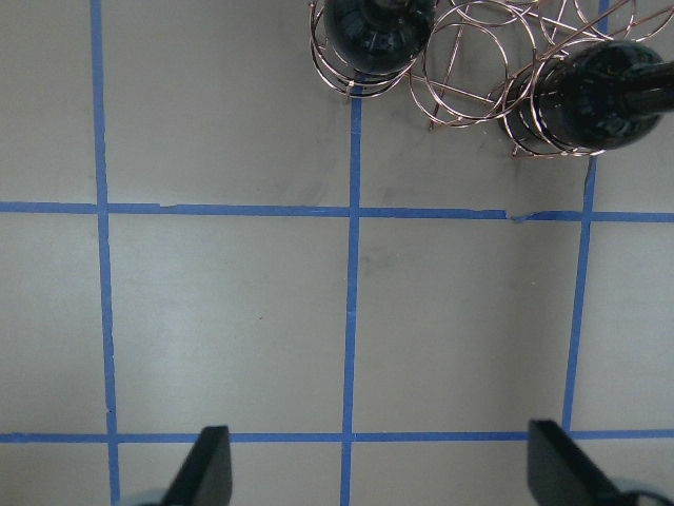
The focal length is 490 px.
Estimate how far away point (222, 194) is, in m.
0.472
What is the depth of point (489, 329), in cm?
50.6
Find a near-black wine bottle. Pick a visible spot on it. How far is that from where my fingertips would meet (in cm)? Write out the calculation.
Where the fingertips would meet: pixel (376, 433), depth ≈ 16.0 cm
Near-black wine bottle: pixel (377, 36), depth ≈ 29.3 cm
Forward = object depth - fingertip depth = 29.3 - 16.0 = 13.3 cm
Right of the fingertips ≈ 1.0 cm
Down from the fingertips ≈ -18.8 cm
Distance = √(forward² + right² + down²) = √(13.3² + 1.0² + (-18.8)²) = 23.1 cm
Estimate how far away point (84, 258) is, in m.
0.473
